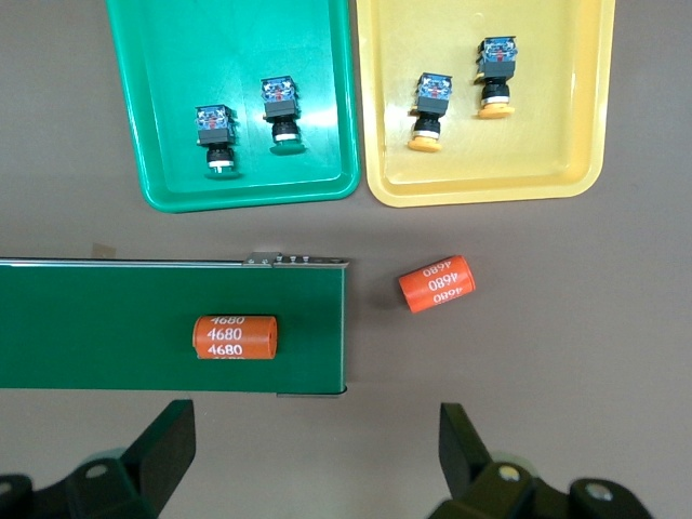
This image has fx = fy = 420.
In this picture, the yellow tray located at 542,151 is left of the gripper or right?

right

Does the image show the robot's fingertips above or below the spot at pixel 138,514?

above

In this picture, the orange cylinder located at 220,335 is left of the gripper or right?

left

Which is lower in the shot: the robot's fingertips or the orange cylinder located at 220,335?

the robot's fingertips

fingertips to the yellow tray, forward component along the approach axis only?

approximately 13 inches

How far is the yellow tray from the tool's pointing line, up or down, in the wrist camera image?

up 6 inches

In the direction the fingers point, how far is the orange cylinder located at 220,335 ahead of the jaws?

approximately 11 inches

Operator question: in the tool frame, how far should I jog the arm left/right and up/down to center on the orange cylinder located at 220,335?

left 5 inches, then down 2 inches

